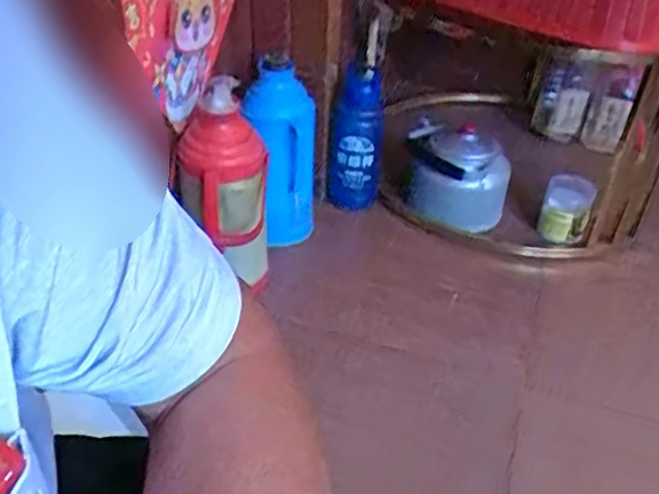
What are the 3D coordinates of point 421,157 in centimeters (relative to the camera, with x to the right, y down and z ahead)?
(18.6, -18.1, 136.6)

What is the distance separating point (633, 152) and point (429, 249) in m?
0.728

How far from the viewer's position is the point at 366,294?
4.352ft

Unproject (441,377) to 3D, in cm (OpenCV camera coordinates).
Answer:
(19.6, 23.1, 119.1)

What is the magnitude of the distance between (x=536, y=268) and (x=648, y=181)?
1.248ft

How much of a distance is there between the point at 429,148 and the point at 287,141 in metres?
0.304

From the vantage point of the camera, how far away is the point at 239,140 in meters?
1.061

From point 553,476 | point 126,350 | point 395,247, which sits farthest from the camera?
point 395,247

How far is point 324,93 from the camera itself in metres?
1.284

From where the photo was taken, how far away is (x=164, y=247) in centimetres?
28.1

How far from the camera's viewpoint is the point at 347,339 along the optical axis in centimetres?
131.6

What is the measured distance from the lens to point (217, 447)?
0.928 feet

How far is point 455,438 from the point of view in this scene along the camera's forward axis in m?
1.137

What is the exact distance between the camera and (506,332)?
117.0 centimetres

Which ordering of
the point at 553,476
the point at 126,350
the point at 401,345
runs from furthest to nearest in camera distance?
the point at 401,345
the point at 553,476
the point at 126,350

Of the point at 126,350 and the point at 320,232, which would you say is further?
the point at 320,232

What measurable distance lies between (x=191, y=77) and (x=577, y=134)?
3.273ft

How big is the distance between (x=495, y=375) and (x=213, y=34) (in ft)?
2.425

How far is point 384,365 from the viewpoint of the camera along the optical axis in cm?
124.5

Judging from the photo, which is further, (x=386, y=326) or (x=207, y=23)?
(x=386, y=326)

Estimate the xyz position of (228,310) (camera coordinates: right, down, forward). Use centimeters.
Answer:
(-4.6, 2.9, 30.4)

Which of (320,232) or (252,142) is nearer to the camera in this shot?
(252,142)

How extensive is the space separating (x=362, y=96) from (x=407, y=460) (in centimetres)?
66.0
